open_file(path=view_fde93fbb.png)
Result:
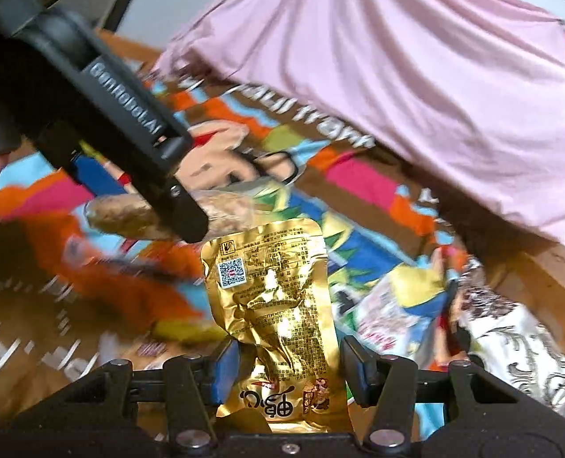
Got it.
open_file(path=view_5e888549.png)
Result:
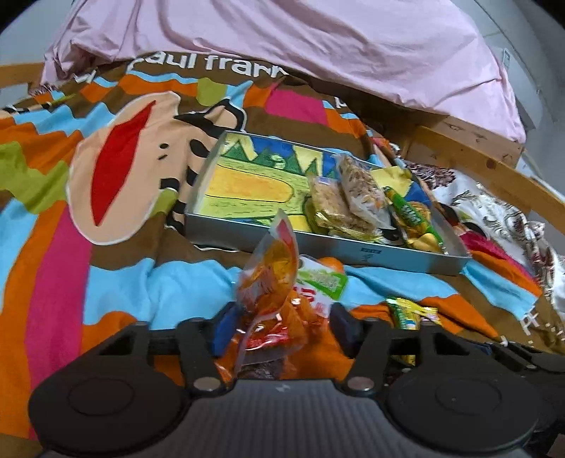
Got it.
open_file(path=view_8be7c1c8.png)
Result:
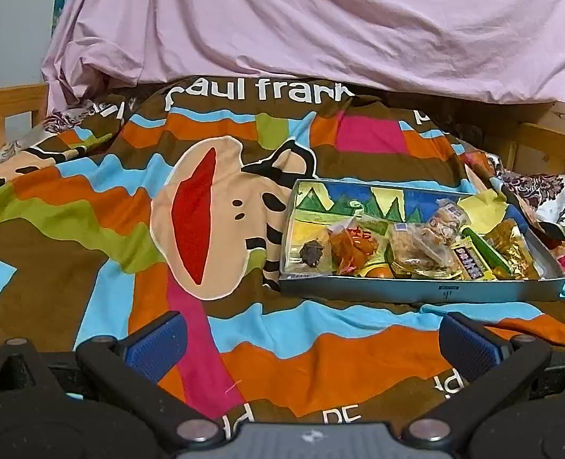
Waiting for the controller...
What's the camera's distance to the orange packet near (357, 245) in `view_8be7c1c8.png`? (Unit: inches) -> roughly 18.3 in
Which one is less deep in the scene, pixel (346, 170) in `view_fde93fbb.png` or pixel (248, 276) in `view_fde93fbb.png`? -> pixel (248, 276) in `view_fde93fbb.png`
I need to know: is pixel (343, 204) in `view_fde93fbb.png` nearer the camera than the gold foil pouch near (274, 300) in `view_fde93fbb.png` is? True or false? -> false
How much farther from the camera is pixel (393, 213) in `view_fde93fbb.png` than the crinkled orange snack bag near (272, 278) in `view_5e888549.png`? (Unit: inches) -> 19.0 in
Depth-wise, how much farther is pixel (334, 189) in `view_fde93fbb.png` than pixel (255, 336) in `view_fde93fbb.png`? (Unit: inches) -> roughly 19.4 in
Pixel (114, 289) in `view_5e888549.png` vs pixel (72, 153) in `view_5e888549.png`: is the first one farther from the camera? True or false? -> false
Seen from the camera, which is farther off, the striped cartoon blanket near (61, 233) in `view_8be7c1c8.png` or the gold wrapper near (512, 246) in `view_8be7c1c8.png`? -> the gold wrapper
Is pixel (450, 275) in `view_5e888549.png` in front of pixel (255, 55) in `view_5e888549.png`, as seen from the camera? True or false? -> true
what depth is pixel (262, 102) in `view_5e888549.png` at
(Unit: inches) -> roughly 18.1 in
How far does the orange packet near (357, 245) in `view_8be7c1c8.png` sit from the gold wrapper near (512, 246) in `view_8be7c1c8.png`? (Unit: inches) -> roughly 7.9 in
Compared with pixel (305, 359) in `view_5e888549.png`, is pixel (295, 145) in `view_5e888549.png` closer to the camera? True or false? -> false
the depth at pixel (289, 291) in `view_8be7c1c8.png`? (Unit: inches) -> roughly 16.2 in
